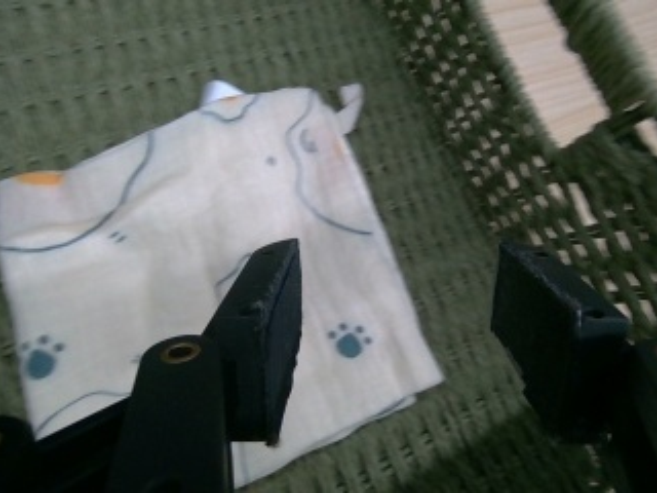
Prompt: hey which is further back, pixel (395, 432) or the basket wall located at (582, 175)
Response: In this photo, of pixel (395, 432) and the basket wall located at (582, 175), the more distant one is pixel (395, 432).

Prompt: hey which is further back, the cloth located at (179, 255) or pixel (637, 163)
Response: In this photo, of the cloth located at (179, 255) and pixel (637, 163), the more distant one is the cloth located at (179, 255).

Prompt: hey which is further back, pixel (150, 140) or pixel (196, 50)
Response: In this photo, of pixel (150, 140) and pixel (196, 50), the more distant one is pixel (196, 50).

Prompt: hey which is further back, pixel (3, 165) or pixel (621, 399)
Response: In this photo, of pixel (3, 165) and pixel (621, 399), the more distant one is pixel (3, 165).

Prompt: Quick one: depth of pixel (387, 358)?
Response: Relative to the camera, pixel (387, 358) sits at a depth of 19.0 cm.

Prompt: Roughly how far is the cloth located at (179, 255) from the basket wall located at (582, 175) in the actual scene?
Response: Measured in 3D, the distance from the cloth located at (179, 255) to the basket wall located at (582, 175) is 16.1 cm.

